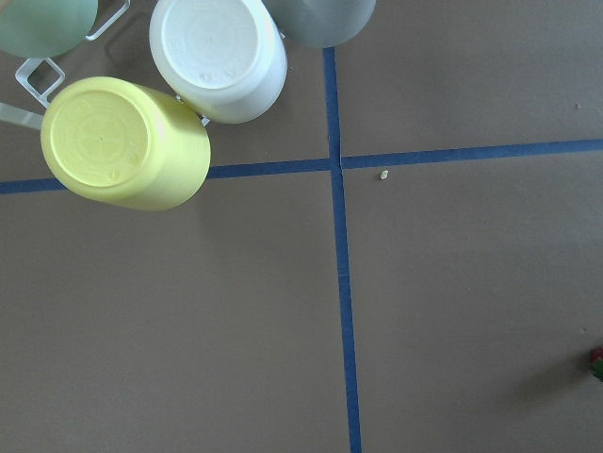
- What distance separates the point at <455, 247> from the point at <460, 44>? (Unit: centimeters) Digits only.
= 16.5
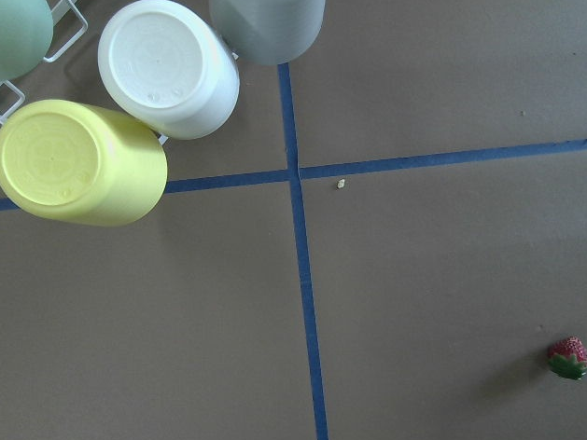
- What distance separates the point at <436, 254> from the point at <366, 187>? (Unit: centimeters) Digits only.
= 8.5
